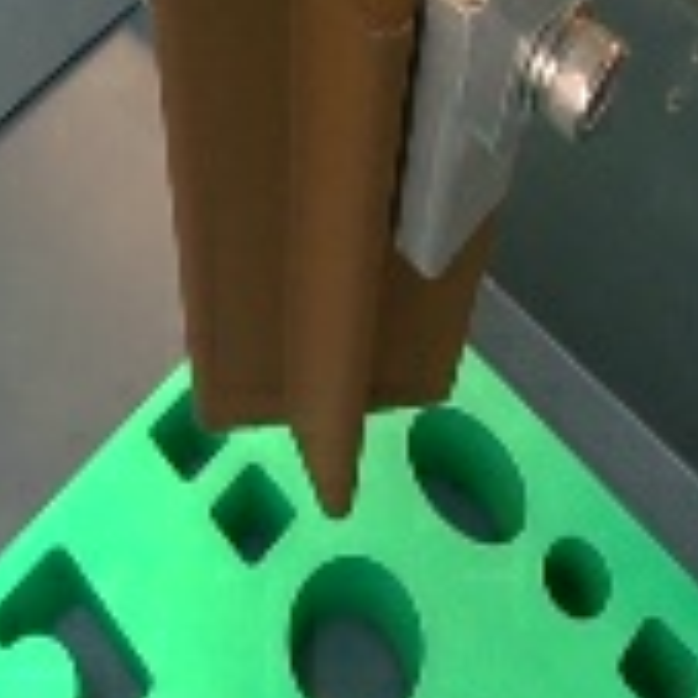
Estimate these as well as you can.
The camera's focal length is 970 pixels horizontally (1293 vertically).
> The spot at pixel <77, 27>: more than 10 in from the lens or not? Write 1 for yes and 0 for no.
1
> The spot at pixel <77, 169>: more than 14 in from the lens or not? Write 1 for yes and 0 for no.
1
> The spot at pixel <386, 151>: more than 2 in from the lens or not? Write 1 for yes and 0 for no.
1
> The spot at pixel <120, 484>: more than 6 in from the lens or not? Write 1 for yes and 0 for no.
1
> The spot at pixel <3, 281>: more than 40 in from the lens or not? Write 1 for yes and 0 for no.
0
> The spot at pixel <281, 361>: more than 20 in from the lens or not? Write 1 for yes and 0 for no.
0
